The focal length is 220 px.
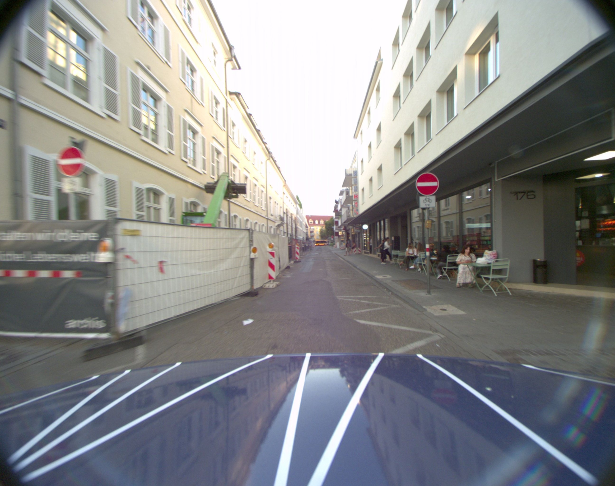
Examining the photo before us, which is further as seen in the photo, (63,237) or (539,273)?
(539,273)

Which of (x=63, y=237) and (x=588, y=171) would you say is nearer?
(x=63, y=237)

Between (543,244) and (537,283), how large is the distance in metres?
1.04

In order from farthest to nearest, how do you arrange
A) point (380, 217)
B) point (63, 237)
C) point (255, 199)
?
point (255, 199) → point (380, 217) → point (63, 237)

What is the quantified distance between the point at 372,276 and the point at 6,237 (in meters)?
10.3

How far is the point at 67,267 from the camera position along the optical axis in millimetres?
3158

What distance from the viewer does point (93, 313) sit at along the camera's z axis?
3114 millimetres

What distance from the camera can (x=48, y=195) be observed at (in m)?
5.40

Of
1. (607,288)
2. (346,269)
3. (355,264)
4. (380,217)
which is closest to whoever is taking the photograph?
(607,288)

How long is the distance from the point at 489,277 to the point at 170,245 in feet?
26.8

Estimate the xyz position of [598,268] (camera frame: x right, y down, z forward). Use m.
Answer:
(9.22, 0.74, 6.88)

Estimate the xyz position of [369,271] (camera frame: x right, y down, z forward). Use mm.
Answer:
(3237, 1409, 11581)

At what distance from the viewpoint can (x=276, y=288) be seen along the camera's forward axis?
25.5 ft

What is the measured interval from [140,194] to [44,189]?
9.43 feet

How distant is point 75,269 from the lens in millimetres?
3147

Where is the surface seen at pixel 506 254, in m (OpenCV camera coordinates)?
(5.11, 0.22, 5.59)

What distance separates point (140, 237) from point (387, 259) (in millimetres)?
12567

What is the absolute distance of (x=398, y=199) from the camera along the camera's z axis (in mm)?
10122

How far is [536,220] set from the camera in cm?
553

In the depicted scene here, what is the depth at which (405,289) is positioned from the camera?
7100 mm

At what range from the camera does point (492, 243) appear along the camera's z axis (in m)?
6.03

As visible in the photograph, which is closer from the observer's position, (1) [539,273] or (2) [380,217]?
(1) [539,273]

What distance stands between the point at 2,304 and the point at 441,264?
33.5 feet
